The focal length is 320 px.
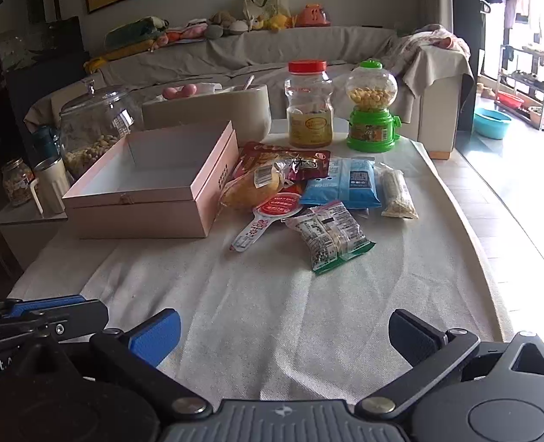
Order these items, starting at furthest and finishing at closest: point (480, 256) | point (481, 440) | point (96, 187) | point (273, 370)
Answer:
point (96, 187) → point (480, 256) → point (273, 370) → point (481, 440)

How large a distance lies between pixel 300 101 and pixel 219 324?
393 millimetres

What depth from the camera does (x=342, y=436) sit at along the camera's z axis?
45mm

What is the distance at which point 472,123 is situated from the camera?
1917 millimetres

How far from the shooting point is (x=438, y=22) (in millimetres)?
1483

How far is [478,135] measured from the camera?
1.952 m

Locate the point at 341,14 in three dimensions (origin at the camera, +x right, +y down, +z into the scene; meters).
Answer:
(0.474, -1.467, 1.884)

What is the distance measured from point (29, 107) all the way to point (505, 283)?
2.745 m

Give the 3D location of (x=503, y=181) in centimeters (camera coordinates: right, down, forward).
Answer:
(126.3, -23.3, 140.9)

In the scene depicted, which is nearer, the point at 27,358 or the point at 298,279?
the point at 27,358

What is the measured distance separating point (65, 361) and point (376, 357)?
0.212 meters

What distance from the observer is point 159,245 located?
0.357 meters

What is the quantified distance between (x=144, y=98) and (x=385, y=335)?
1926mm

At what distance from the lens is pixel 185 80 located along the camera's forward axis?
1.993 meters

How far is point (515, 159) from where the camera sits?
5.352 feet

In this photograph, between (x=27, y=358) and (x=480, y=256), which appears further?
(x=480, y=256)

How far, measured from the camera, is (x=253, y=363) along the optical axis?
0.736 ft

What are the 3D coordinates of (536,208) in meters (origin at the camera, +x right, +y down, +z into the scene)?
(1.318, -0.083, 1.189)

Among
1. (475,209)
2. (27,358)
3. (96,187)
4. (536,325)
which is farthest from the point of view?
(475,209)

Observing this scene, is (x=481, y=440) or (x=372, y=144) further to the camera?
(x=372, y=144)

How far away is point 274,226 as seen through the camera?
36.5cm

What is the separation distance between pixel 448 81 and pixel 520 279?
1054 mm

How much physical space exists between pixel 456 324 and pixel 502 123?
2.420 m
